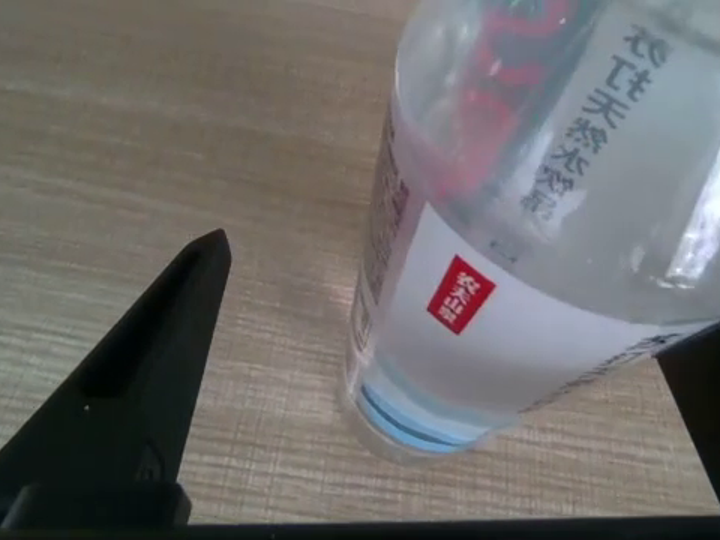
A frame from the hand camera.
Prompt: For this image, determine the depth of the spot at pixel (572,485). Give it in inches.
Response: 7.4 inches

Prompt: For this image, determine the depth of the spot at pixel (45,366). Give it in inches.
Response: 7.5 inches

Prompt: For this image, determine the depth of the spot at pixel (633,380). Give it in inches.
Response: 8.1 inches

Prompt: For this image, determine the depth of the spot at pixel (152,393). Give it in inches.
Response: 3.1 inches

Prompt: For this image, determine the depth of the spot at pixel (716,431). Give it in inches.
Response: 3.2 inches

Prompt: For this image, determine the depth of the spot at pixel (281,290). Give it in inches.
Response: 8.4 inches

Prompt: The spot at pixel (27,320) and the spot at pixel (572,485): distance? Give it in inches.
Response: 8.9 inches

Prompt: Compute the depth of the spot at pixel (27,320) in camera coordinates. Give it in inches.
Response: 7.8 inches

